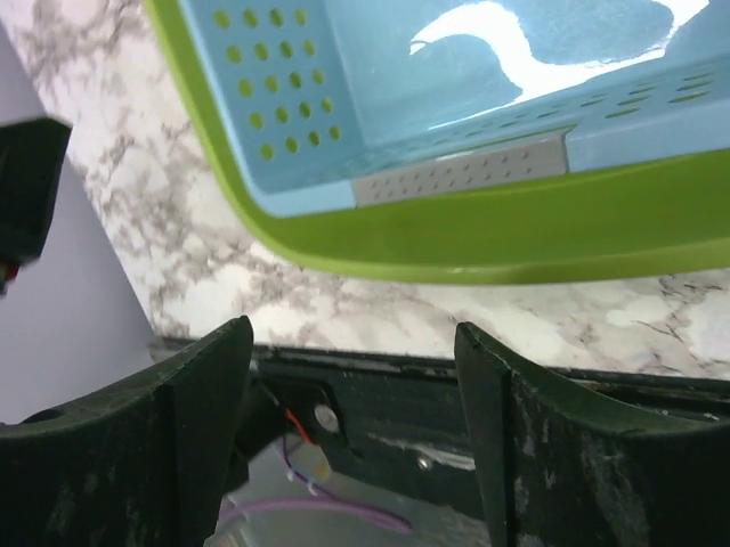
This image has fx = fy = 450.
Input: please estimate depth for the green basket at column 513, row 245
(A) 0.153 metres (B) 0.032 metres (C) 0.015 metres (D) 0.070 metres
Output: (A)
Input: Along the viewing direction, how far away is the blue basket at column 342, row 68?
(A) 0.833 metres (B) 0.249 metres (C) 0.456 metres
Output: (B)
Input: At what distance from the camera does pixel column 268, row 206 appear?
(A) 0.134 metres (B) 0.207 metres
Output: (B)
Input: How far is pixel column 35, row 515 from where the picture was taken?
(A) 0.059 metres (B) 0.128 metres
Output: (A)
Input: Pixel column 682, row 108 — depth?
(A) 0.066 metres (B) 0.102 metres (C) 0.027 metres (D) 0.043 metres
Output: (B)
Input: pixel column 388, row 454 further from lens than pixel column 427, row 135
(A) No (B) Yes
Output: (B)
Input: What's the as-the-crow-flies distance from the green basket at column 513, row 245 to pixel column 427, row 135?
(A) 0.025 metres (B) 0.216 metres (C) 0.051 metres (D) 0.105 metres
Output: (D)
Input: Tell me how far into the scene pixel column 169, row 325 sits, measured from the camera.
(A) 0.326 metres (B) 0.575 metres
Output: (B)
